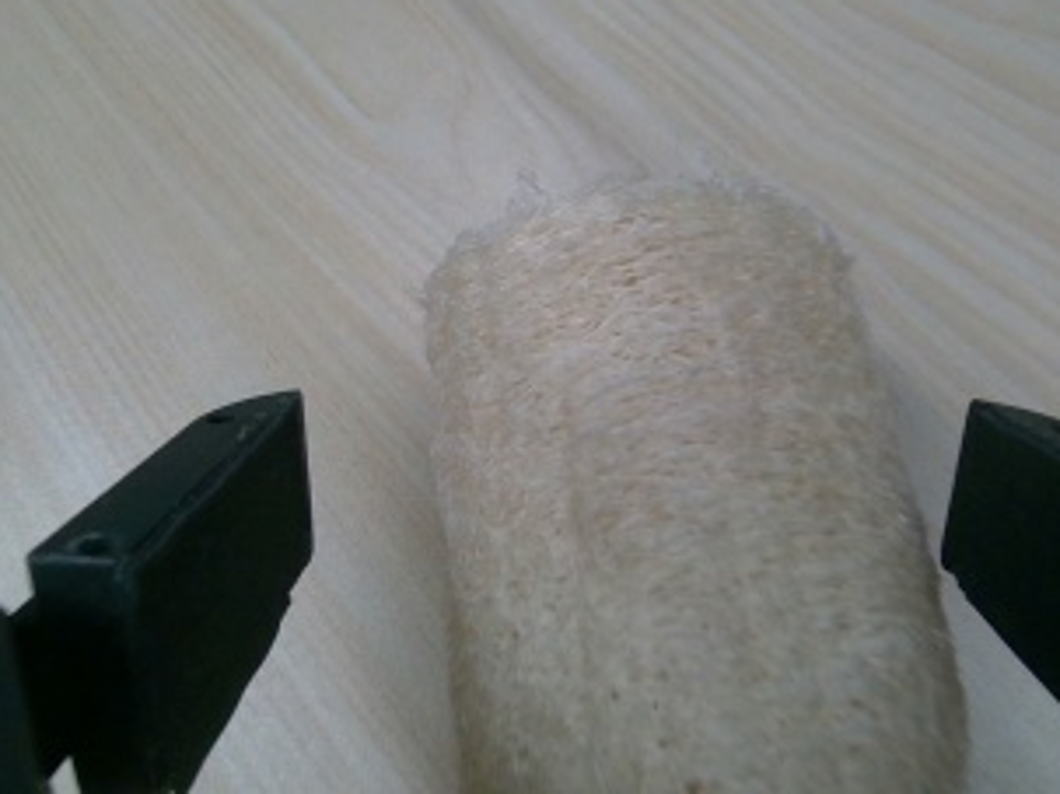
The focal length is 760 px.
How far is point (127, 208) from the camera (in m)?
0.169
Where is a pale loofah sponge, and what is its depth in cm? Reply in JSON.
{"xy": [704, 652], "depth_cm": 7.3}
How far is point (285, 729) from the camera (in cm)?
12.6
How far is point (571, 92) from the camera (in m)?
0.180
